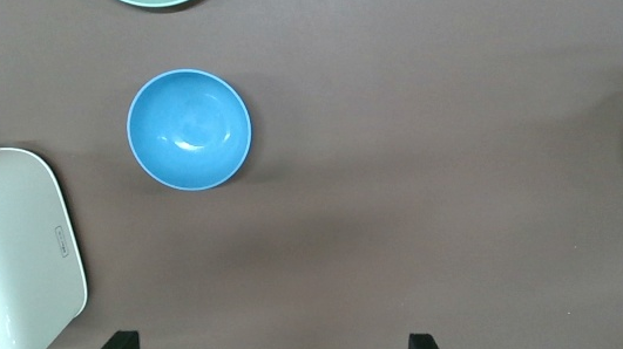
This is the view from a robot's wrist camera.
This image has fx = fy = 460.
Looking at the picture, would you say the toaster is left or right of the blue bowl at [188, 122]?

left

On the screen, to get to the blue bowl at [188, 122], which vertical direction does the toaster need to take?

up

